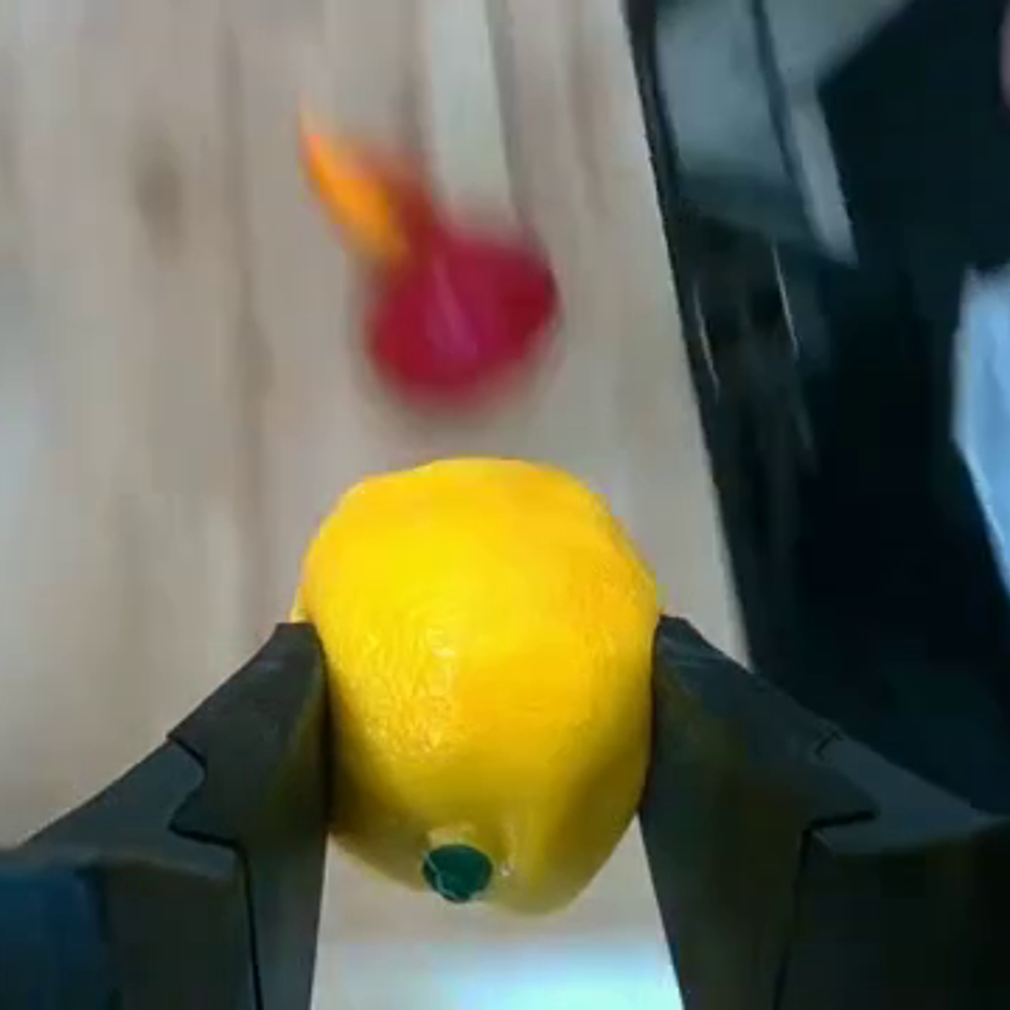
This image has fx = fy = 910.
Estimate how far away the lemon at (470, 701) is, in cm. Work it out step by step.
Physical size ≈ 4.8 cm
Endpoints: (456, 902), (487, 460)
Size in the image = √((487 − 456)² + (902 − 460)²) = 443 px
Distance from the camera = focal length × physical size ÷ size in the image = 910 × 4.8 ÷ 443 = 9.9 cm
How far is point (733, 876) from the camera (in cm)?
7.1
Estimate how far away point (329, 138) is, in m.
0.348
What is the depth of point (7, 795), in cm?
23.9
